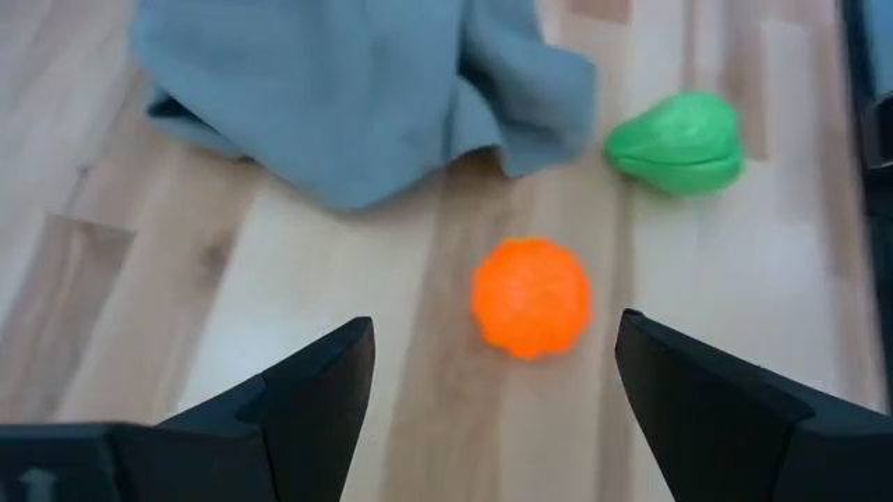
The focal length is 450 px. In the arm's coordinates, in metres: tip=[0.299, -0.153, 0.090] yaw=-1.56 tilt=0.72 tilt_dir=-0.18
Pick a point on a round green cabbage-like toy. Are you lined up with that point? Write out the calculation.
Round green cabbage-like toy: at (677, 147)
Going straight down, the gripper lands at: (439, 373)
Offset right in the picture: about 0.102 m
Offset up in the picture: about 0.097 m
Picture right, in the arm's axes = (cos(yaw), sin(yaw)) = (cos(-1.56), sin(-1.56)) = (0.011, -1.000)
Picture up, in the arm's axes = (-sin(yaw), cos(yaw)) = (1.000, 0.011)
Move = offset right * picture right + offset up * picture up = 0.102 * (0.011, -1.000) + 0.097 * (1.000, 0.011) = (0.098, -0.101) m
Goal = tip + move = (0.299, -0.153) + (0.098, -0.101) = (0.397, -0.254) m
Distance to move = sqrt(0.098^2 + (-0.101)^2) = 0.141 m
Lined up (within 0.02 m)? 0.141 >= 0.02, so no
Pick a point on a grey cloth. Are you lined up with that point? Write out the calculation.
Grey cloth: at (342, 89)
Going straight down, the gripper lands at: (439, 373)
Offset right in the picture: about -0.049 m
Offset up in the picture: about 0.117 m
Picture right, in the arm's axes = (cos(yaw), sin(yaw)) = (cos(-1.56), sin(-1.56)) = (0.011, -1.000)
Picture up, in the arm's axes = (-sin(yaw), cos(yaw)) = (1.000, 0.011)
Move = offset right * picture right + offset up * picture up = -0.049 * (0.011, -1.000) + 0.117 * (1.000, 0.011) = (0.116, 0.050) m
Goal = tip + move = (0.299, -0.153) + (0.116, 0.050) = (0.415, -0.103) m
Distance to move = sqrt(0.116^2 + 0.050^2) = 0.126 m
Lined up (within 0.02 m)? 0.126 >= 0.02, so no
